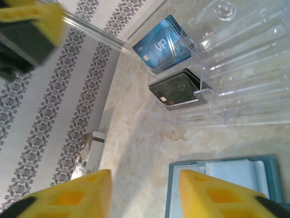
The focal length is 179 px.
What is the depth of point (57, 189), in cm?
6.9
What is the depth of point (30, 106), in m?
0.689
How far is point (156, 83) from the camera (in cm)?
27.5
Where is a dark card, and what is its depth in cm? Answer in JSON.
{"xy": [176, 91], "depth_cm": 26.1}
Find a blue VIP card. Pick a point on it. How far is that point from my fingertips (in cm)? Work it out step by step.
Where the fingertips would meet: pixel (146, 178), depth ~ 9.3 cm
Blue VIP card: pixel (163, 45), depth ~ 24.6 cm
Ahead = object depth - fingertip depth = 24.6 - 9.3 = 15.3 cm
Right of the fingertips ~ 2.5 cm
Down from the fingertips ~ -12.5 cm
Straight-line distance = sqrt(ahead**2 + right**2 + down**2) = sqrt(15.3**2 + 2.5**2 + (-12.5)**2) = 19.9 cm
